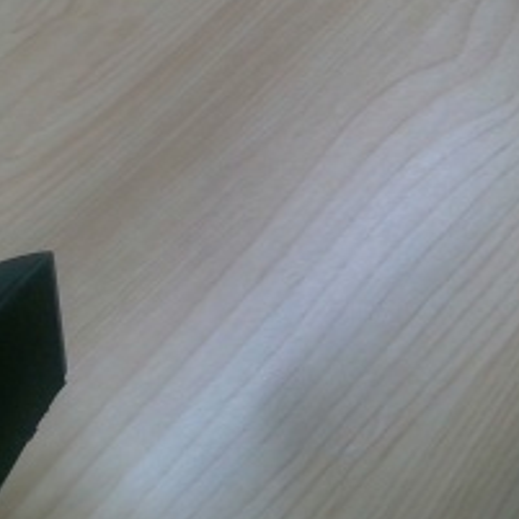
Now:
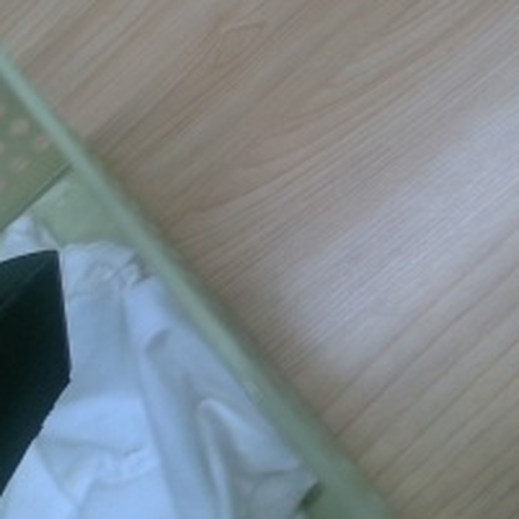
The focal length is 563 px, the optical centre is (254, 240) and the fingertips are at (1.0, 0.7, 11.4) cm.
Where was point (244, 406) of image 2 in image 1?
out of view
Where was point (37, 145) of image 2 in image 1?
out of view
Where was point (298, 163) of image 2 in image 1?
out of view
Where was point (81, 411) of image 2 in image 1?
out of view
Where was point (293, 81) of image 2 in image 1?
out of view
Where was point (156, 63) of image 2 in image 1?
out of view
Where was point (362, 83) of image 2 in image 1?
[44, 154]
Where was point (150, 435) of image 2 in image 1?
out of view
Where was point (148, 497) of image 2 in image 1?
out of view
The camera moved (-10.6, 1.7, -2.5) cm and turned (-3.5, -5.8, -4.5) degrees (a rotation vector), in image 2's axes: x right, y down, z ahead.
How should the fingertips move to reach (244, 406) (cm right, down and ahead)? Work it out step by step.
Match in image 1: out of view, so can't triangulate
Estimated depth ≈ 21.3 cm
Right of the camera = (x − centre x) × depth / focal length = (244 − 254) × 21.3 / 563 = -0.4 cm
Down from the camera = (y − centre y) × depth / focal length = (406 − 240) × 21.3 / 563 = 6.3 cm
Offset = (right, down, depth) − fingertips = (-0.4, 6.3, 21.3) − (1.0, 0.7, 11.4) = (-1.4, 5.6, 9.9) cm
If I closed now, would that point be between the fingertips? no
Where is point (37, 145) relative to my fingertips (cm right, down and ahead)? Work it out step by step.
Match in image 1: out of view, so can't triangulate
Estimated depth ≈ 26.1 cm
Right of the camera = (x − centre x) × depth / focal length = (37 − 254) × 26.1 / 563 = -10.1 cm
Down from the camera = (y − centre y) × depth / focal length = (145 − 240) × 26.1 / 563 = -4.4 cm
Offset = (right, down, depth) − fingertips = (-10.1, -4.4, 26.1) − (1.0, 0.7, 11.4) = (-11.1, -5.1, 14.7) cm
If I closed now, would that point be between the fingertips? no
